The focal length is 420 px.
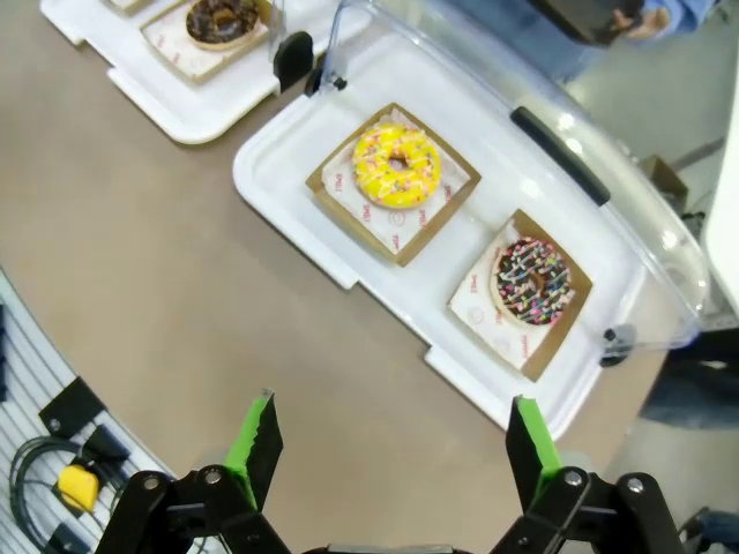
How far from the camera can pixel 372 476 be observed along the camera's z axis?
1.289 feet

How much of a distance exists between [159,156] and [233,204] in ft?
0.352

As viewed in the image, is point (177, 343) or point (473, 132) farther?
point (473, 132)

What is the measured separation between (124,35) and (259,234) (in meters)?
0.344

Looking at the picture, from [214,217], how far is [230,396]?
0.592ft

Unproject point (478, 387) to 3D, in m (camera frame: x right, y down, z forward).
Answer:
(0.106, 0.103, 0.413)

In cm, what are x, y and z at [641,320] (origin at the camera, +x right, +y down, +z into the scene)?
(35.3, 4.5, 47.9)

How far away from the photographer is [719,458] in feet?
4.186

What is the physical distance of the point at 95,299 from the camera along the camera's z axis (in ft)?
1.202

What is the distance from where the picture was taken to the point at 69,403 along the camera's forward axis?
45.5 cm

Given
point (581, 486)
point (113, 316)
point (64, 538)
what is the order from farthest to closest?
point (64, 538) → point (113, 316) → point (581, 486)

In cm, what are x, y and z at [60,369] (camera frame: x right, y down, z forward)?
(-44.5, 11.8, 46.6)

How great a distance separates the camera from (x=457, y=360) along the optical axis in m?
0.428

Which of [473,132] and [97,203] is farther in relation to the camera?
[473,132]

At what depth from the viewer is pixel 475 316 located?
439 mm

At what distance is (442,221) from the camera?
1.410ft

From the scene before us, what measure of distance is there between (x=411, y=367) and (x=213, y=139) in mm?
325

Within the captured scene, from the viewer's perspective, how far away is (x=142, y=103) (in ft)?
1.270

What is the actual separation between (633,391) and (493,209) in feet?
0.999

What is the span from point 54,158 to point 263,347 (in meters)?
0.344

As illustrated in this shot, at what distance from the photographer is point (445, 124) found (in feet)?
1.547

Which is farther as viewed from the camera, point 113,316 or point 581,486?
point 113,316

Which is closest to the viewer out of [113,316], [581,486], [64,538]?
[581,486]
